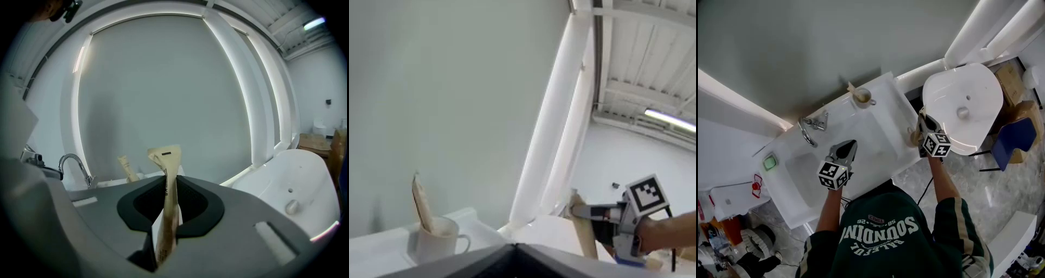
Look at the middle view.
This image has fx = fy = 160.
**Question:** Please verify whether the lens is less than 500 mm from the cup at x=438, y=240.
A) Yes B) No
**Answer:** A

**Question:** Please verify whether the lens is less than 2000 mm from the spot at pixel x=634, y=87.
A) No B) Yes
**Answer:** A

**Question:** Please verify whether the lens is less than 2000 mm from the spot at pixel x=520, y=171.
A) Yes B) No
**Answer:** A

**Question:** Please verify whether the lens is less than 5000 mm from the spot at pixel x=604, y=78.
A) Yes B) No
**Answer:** A

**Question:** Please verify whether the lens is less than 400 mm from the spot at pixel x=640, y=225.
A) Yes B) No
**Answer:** A

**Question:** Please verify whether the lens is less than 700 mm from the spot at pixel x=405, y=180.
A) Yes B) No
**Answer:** A

